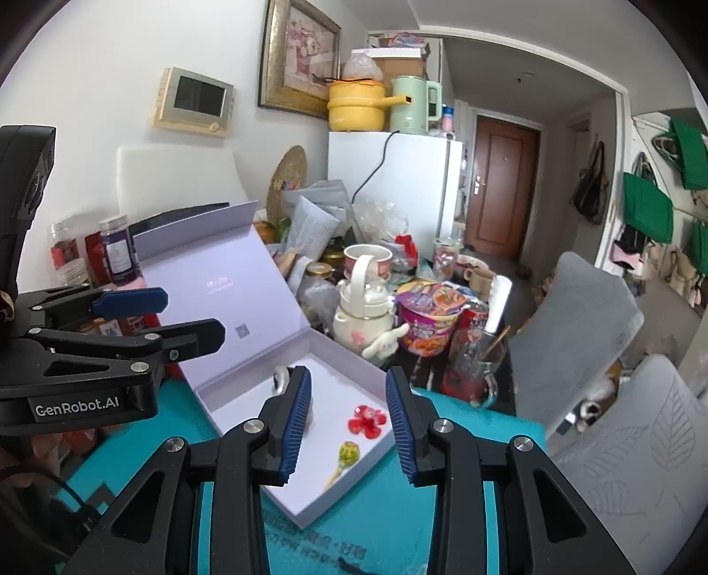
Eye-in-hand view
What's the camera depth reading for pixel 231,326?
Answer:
0.379 m
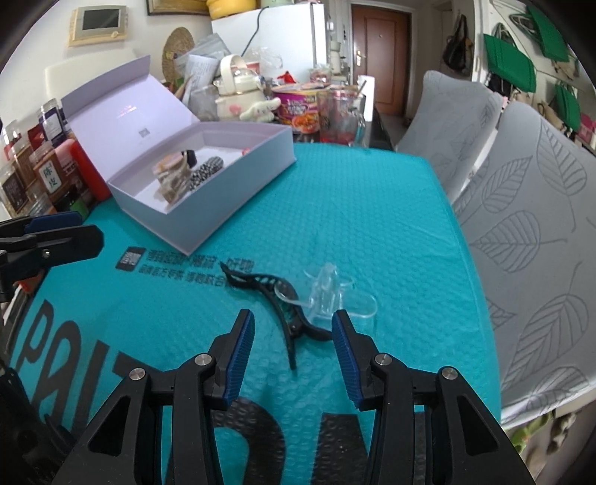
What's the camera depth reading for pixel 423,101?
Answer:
0.598 m
